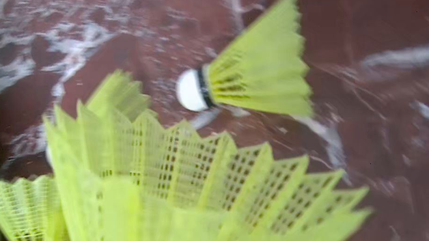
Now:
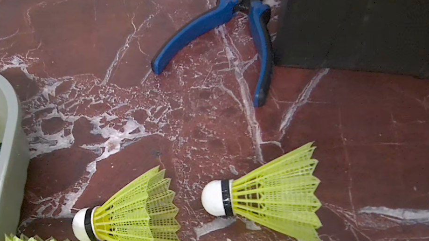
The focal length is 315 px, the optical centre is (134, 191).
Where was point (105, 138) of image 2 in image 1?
[65, 53]
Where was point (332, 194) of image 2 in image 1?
[327, 52]
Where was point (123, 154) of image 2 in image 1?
[89, 66]
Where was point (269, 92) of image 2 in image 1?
out of view
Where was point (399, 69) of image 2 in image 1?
out of view
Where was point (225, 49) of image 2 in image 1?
out of view
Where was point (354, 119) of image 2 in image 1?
out of view
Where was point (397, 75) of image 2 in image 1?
out of view
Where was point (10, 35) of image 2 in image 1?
out of view
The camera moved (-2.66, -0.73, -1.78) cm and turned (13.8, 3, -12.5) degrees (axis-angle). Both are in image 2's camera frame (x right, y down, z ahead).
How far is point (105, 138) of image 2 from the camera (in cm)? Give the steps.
Match in image 1: (65, 53)
Lens distortion: small, but non-square pixels can throw off triangulation
Depth ~ 29.8 cm
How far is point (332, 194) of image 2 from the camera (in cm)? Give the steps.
Match in image 1: (327, 52)
Lens distortion: small, but non-square pixels can throw off triangulation
Depth ~ 24.3 cm
